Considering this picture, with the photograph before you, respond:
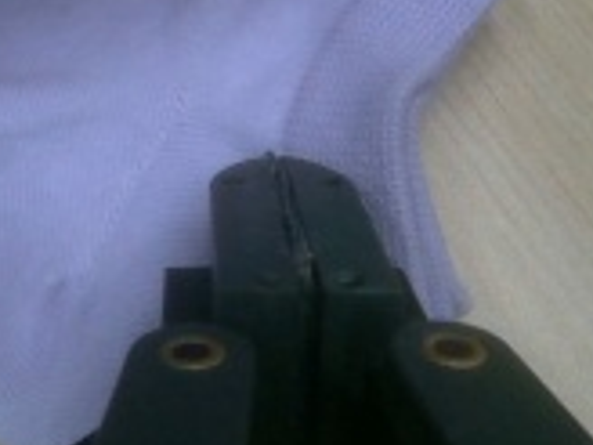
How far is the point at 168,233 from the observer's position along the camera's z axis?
99 mm

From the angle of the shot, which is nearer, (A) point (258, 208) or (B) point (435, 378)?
(B) point (435, 378)

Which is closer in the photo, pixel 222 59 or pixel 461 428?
pixel 461 428

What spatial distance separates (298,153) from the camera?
100 millimetres

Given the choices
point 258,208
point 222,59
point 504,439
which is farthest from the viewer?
point 222,59

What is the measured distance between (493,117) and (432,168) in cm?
1.3

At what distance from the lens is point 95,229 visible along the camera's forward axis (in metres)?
0.099

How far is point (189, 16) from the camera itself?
107 mm

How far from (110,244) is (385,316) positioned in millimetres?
44

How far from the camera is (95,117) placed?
0.104 metres

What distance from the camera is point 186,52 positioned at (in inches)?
4.17

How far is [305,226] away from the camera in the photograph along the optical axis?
0.079 m

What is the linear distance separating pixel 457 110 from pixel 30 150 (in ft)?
0.212

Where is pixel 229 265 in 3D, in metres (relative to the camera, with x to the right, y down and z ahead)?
(-0.006, 0.004, 0.072)

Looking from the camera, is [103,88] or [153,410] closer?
[153,410]

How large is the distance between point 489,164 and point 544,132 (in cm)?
1.0

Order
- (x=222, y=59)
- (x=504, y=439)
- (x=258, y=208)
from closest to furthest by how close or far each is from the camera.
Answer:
(x=504, y=439)
(x=258, y=208)
(x=222, y=59)

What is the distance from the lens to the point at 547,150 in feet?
0.407

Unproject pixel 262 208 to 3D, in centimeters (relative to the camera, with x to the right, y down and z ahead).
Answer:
(-0.4, -0.2, 8.2)

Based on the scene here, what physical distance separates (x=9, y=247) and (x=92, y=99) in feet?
0.075

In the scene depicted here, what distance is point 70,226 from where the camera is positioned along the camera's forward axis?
100mm

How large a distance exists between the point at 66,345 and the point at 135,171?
2.4cm

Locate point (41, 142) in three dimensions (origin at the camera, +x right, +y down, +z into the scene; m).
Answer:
(-0.035, -0.011, 0.103)
